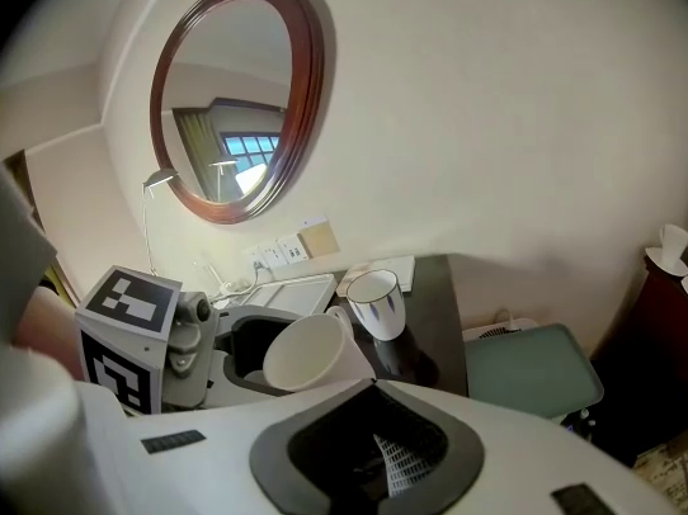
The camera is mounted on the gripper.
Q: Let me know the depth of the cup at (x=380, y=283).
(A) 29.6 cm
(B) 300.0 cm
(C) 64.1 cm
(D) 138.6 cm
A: A
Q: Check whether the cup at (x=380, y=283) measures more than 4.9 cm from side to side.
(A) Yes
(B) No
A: A
